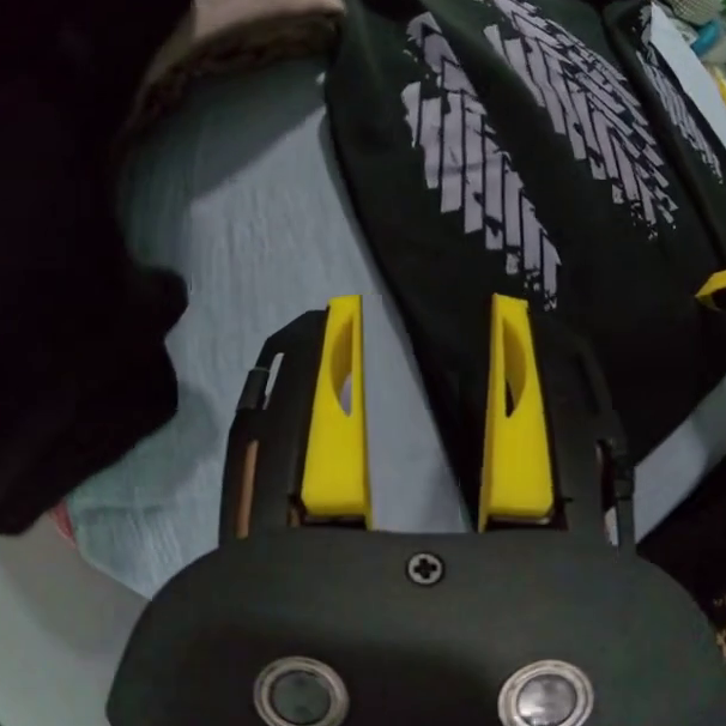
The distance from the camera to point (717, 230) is 8.6 inches.
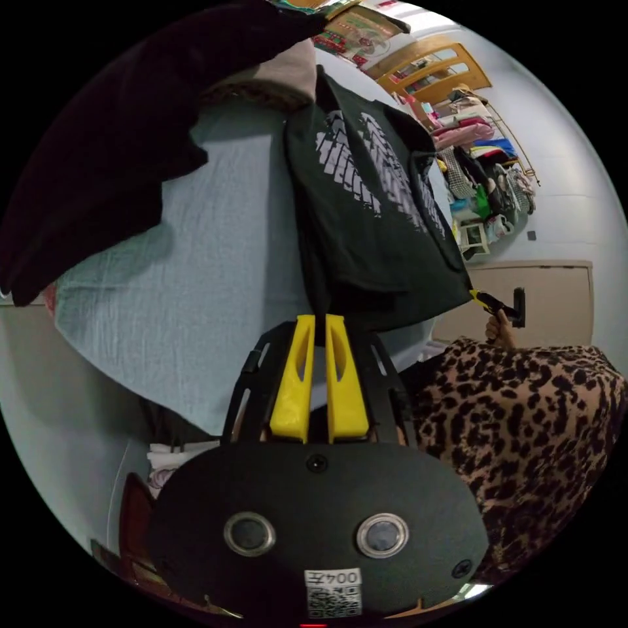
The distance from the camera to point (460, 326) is 73.5 inches.
